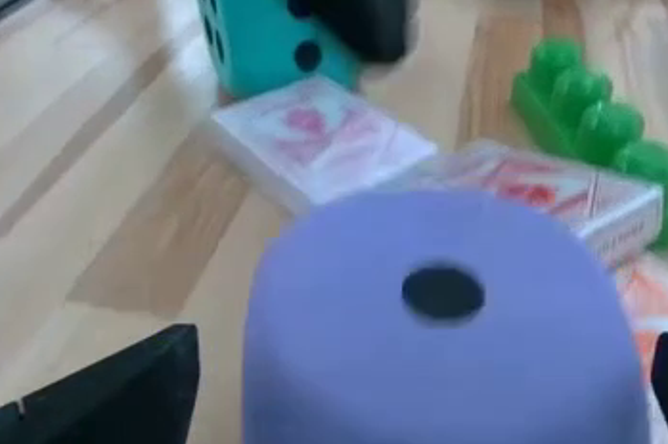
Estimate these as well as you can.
Which direction, right or left, would the teal die near (245, 2) need to go to end up on the other side of the green brick near (598, 134) as seen by the camera?
a. right
b. left
a

Which edge should a side-to-side scan start from, left or right, if the teal die near (245, 2) is meant to come after the green brick near (598, 134)?
a. right
b. left
a

